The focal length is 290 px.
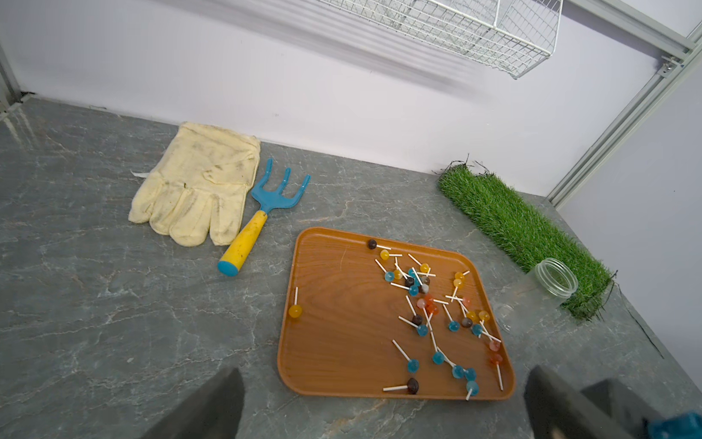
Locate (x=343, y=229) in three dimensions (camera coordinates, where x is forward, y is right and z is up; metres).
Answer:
(0.478, -0.010, -0.016)

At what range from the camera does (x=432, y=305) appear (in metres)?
0.410

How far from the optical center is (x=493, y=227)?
55.4 centimetres

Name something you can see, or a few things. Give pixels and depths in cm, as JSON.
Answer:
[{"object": "tabletop", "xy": [95, 323], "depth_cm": 30.4}]

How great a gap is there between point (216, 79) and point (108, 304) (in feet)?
1.262

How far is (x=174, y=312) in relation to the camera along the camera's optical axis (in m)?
0.327

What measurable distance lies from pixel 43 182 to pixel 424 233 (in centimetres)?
54.0

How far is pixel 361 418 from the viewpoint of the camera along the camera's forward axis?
301mm

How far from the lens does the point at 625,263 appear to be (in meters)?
0.610

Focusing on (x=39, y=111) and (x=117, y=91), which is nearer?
(x=39, y=111)

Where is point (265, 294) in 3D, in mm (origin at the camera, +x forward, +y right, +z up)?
(367, -103, -87)

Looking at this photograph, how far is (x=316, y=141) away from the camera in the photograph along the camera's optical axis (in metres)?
0.630

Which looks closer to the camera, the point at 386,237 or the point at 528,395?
the point at 528,395

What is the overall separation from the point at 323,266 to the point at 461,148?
18.08 inches

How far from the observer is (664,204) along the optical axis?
560 mm

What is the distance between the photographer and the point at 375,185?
23.12 inches

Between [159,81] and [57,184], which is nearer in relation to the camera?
[57,184]

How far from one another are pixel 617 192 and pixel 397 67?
622mm
